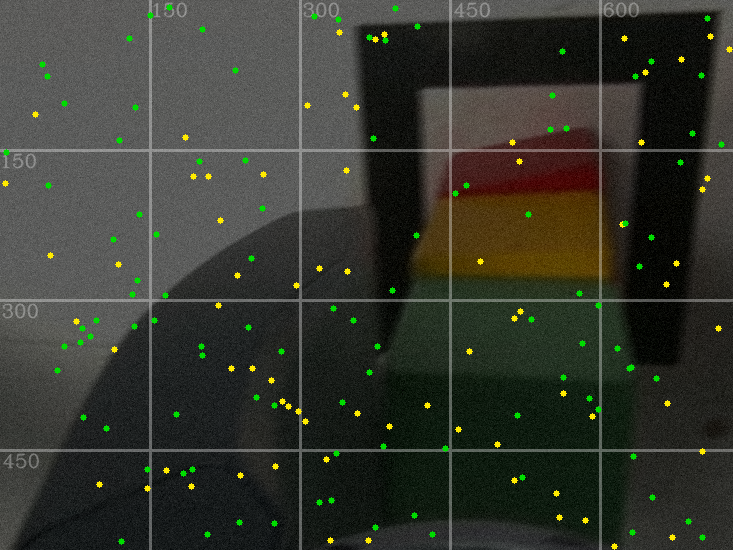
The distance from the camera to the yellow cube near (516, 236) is 6.9 inches.
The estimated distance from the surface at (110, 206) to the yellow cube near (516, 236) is 6.0 inches.
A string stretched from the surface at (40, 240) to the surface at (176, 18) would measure 3.8 inches.
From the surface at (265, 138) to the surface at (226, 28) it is 1.4 inches.
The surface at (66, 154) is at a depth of 10.3 inches.
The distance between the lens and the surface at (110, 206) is 10.5 inches.
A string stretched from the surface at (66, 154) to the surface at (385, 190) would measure 4.3 inches.
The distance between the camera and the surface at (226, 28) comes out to 9.2 inches.
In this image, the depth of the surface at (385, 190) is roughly 9.6 inches.
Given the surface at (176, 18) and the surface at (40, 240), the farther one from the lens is the surface at (40, 240).
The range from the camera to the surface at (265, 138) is 9.6 inches.
